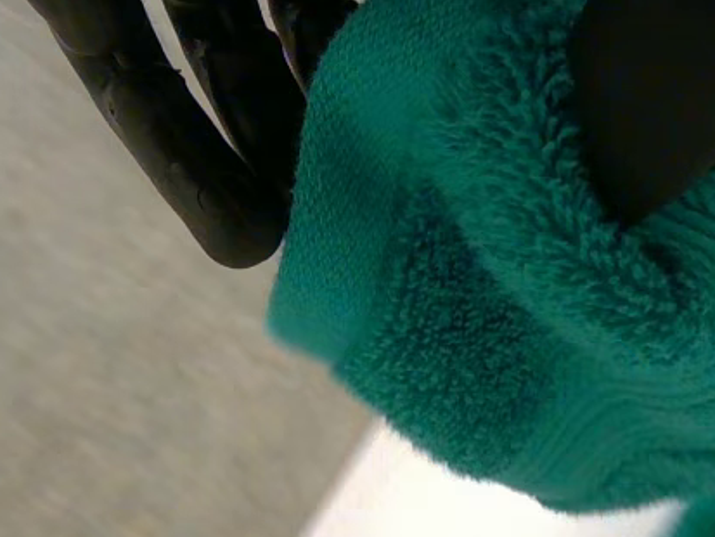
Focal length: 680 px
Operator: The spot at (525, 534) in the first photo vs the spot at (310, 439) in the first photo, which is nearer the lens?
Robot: the spot at (525, 534) in the first photo
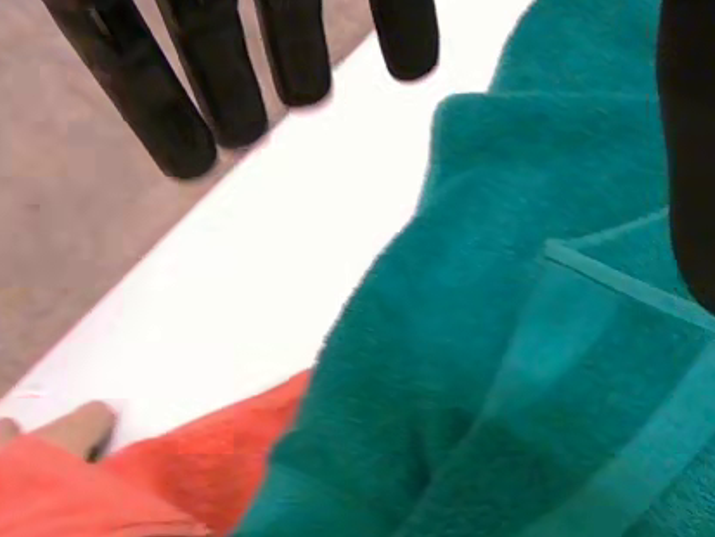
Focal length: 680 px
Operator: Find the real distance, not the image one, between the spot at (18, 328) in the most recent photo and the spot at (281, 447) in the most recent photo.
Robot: around 41.4 cm
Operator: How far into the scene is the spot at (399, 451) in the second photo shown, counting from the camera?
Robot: around 28.5 cm
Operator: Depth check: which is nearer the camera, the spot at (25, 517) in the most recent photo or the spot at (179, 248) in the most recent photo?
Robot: the spot at (25, 517) in the most recent photo
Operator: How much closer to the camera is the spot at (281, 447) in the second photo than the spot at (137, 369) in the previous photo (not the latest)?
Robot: 35.0 cm
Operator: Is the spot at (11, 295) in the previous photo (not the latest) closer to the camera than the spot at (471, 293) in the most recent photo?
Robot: no
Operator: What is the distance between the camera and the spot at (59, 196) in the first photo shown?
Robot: around 63.6 cm
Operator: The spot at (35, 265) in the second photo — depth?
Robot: around 61.3 cm
